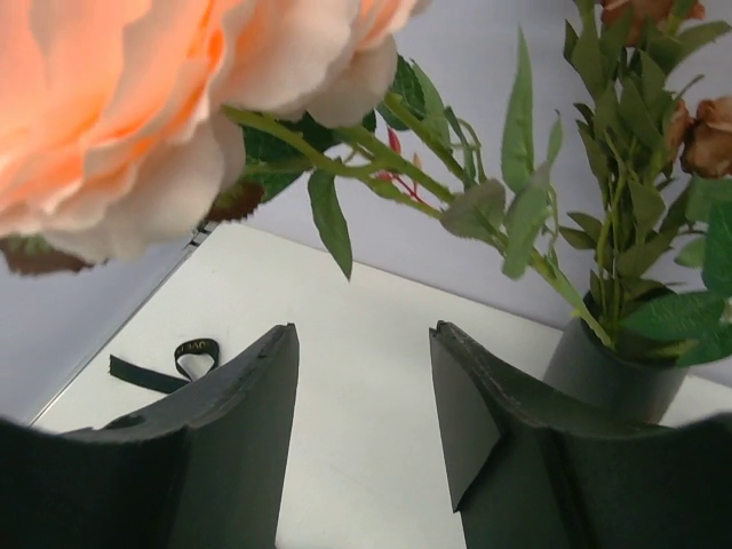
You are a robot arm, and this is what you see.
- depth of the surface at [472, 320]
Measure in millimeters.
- Approximately 548 mm.
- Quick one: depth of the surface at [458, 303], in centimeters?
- Approximately 56.8 cm.
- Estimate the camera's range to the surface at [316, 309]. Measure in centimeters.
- Approximately 61.2 cm.
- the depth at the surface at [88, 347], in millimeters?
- Approximately 702 mm.
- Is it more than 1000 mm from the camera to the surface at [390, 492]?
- Nope.
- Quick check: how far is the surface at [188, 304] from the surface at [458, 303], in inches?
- Approximately 15.6 in.
